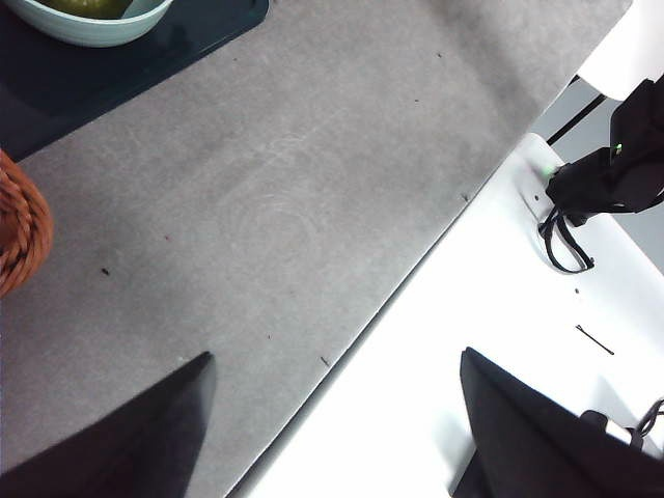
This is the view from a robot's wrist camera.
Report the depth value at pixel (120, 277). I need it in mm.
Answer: 298 millimetres
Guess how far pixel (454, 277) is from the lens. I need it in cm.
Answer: 42.4 centimetres
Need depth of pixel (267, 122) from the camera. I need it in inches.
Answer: 14.9 inches
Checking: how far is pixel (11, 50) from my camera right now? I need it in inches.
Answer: 12.0 inches
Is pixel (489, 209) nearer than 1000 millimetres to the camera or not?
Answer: yes
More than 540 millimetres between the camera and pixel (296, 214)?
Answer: no
